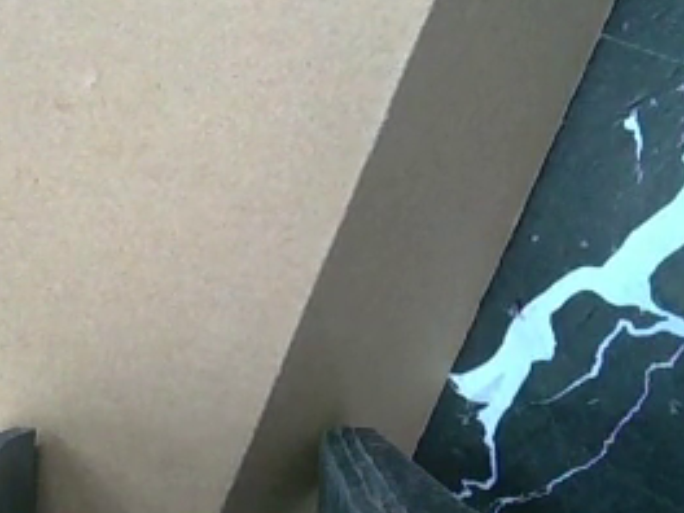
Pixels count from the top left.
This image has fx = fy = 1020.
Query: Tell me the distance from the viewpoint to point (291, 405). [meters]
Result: Around 0.132 meters.
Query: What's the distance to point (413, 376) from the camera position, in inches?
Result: Around 6.5 inches.
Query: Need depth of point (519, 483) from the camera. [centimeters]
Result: Around 17.5 centimeters.
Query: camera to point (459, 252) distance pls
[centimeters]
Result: Around 16.1 centimeters.
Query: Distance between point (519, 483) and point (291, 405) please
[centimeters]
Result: Around 5.9 centimeters.
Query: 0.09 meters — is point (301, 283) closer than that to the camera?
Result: No.
